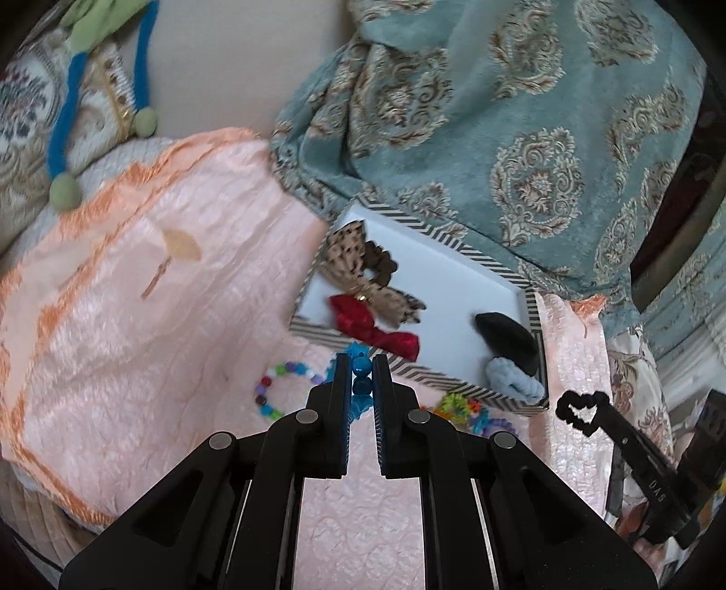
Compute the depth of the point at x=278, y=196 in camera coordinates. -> 39 centimetres.
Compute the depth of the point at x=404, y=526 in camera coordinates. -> 18 centimetres.
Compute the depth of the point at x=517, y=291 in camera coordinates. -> 43 centimetres.
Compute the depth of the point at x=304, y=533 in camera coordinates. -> 16 centimetres.
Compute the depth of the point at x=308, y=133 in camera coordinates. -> 37 centimetres.
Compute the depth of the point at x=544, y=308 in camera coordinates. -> 42 centimetres.
